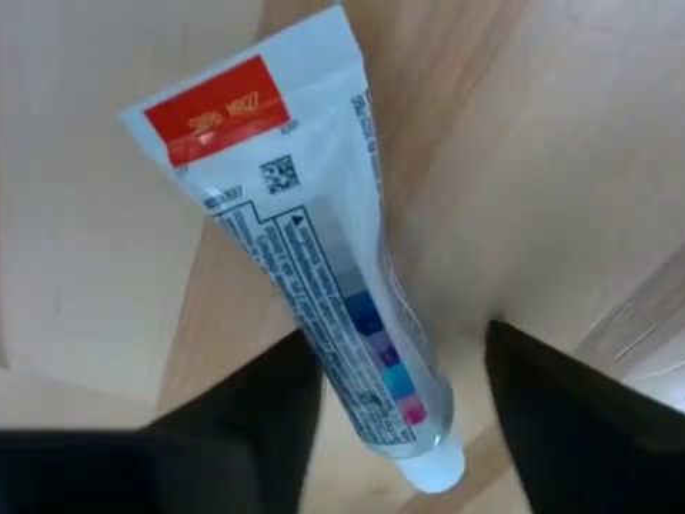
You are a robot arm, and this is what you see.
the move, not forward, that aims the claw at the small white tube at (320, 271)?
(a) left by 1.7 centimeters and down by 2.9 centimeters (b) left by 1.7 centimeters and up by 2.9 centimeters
b
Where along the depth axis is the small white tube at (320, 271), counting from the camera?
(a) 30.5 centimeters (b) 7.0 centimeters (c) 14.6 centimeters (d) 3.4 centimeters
b
